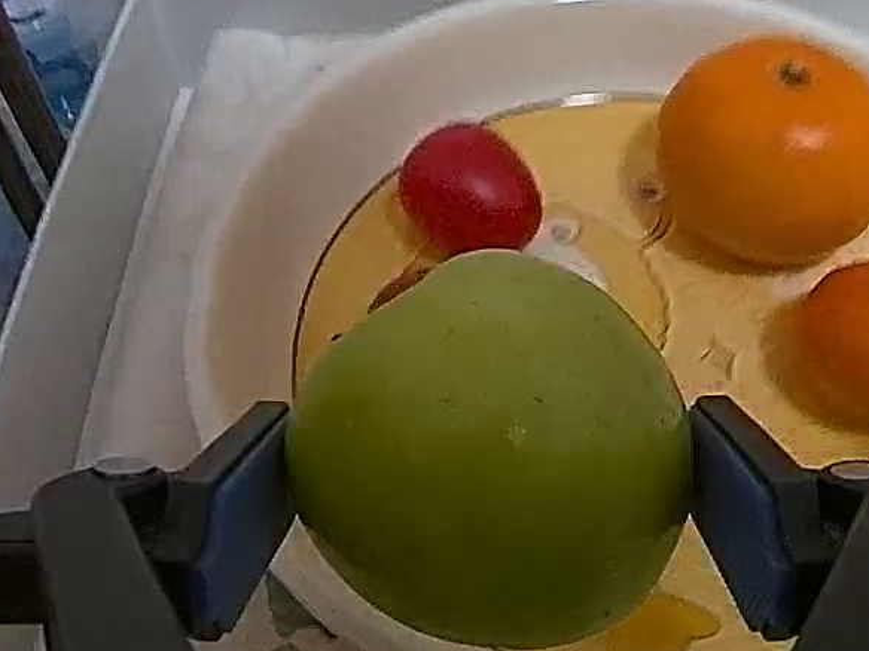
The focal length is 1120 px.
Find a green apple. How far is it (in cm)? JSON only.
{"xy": [490, 448], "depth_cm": 12.1}
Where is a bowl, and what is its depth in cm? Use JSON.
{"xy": [572, 39], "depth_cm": 29.7}
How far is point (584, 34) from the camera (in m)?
0.297
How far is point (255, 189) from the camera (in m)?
0.248
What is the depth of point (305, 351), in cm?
24.7
